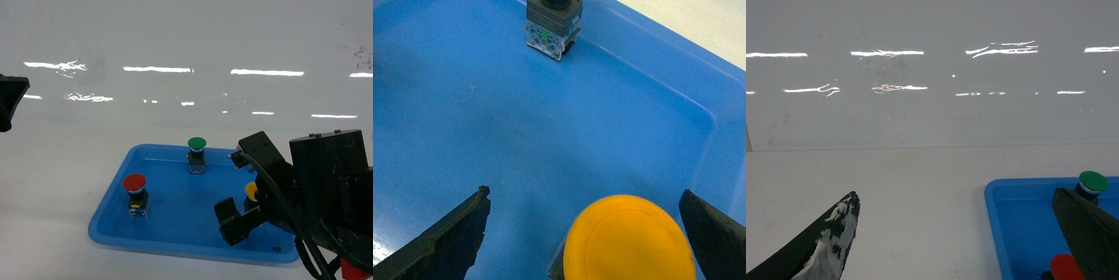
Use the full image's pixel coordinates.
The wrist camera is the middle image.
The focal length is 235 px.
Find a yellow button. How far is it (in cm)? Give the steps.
Pixel: (629, 239)
Endpoints: (565, 237), (685, 237)
Size in the image = 685 − 565 = 120 px
True size ≈ 3.6 cm
Depth = focal length × true size / size in the image = 235 × 3.6 / 120 = 7.0 cm
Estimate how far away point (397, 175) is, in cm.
13.7
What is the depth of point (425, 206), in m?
0.132
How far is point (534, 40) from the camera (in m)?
0.187
